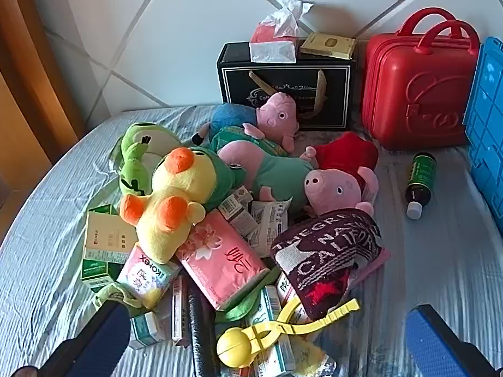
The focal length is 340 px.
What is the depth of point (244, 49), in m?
0.660
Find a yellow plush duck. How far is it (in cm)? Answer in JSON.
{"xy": [190, 183], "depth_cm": 45.2}
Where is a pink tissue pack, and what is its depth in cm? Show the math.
Pixel: (217, 259)
Edge pixels: (195, 282), (243, 239)
Size in pixels = sqrt((243 - 195)**2 + (282 - 239)**2) = 64 px
Real size ~ 8.9 cm
Distance = focal length * real size / size in pixels = 340 * 8.9 / 64 = 47.3 cm
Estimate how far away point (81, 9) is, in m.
0.645
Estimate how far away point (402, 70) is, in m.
0.520
